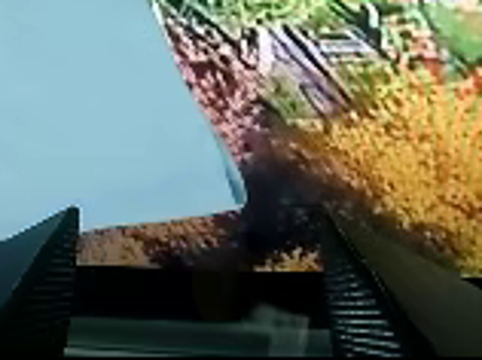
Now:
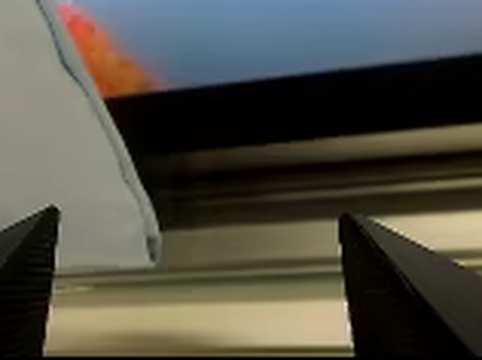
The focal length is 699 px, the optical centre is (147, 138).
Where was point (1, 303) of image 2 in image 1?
on the gripper
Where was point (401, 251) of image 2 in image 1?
on the gripper
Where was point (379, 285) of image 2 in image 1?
on the gripper
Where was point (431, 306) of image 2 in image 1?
on the gripper
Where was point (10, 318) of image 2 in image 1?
on the gripper
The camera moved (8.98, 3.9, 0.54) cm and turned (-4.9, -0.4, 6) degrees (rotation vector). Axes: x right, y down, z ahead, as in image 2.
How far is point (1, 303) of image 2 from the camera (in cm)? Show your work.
Same point in image 1: it moves with the camera, so can't triangulate
Depth ≈ 14.0 cm
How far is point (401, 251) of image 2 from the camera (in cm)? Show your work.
Same point in image 1: it moves with the camera, so can't triangulate
Depth ≈ 14.7 cm
